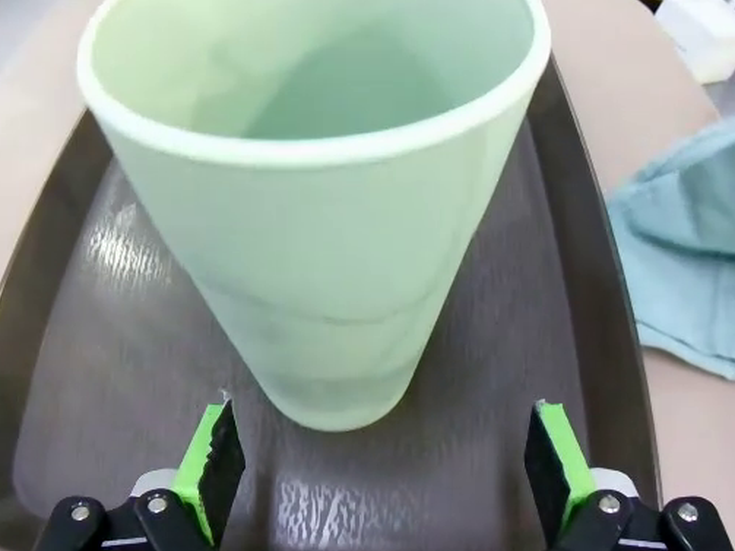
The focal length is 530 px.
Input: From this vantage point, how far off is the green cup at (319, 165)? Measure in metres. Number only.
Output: 0.070
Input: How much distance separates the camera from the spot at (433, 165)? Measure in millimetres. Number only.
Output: 76
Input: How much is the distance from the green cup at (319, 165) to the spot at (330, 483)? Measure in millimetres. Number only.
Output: 155
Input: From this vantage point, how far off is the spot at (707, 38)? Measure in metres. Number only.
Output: 1.558
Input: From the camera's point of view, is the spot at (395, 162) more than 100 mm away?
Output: No
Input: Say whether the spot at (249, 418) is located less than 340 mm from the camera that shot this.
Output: Yes
